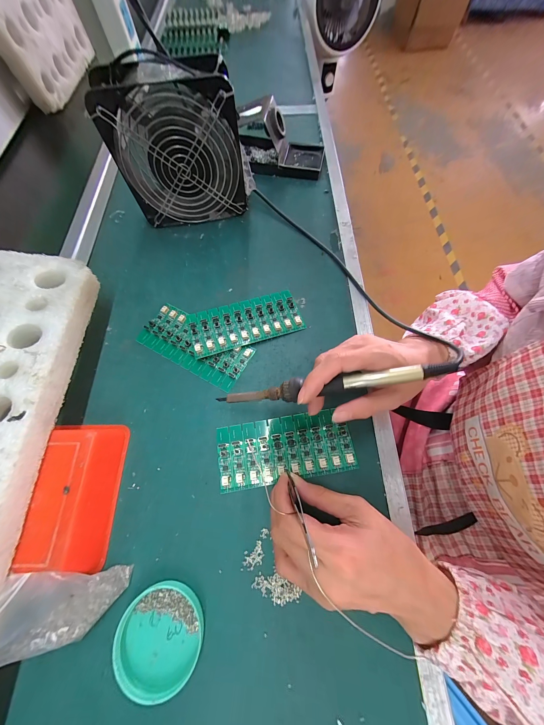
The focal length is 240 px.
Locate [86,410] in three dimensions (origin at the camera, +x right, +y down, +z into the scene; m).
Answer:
(-0.208, 0.054, 0.269)

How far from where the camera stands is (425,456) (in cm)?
35.0

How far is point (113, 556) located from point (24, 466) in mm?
112

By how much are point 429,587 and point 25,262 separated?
0.464 metres

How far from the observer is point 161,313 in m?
0.312

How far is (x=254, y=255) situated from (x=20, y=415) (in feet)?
1.016

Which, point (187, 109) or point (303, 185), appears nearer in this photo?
point (187, 109)

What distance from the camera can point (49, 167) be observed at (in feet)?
1.676

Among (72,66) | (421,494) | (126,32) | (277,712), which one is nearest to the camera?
(277,712)

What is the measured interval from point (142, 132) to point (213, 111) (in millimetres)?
107

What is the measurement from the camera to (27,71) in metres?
0.425

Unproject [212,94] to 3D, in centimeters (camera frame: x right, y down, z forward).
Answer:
(-6.2, -27.5, 24.7)

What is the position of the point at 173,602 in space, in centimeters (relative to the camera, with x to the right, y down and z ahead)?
(-8.3, 20.2, 20.3)

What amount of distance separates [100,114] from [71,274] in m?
0.163

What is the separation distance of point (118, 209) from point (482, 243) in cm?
179.3

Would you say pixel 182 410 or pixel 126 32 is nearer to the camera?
pixel 182 410

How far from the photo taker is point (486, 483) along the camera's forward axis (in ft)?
0.788

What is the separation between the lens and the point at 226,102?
0.254 m

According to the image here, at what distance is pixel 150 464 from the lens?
248 mm

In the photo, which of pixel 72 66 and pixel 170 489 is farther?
pixel 72 66

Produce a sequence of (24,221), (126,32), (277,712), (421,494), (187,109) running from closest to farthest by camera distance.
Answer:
(277,712) → (187,109) → (421,494) → (126,32) → (24,221)

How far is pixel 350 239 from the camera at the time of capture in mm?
353

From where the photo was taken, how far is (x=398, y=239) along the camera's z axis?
1401mm
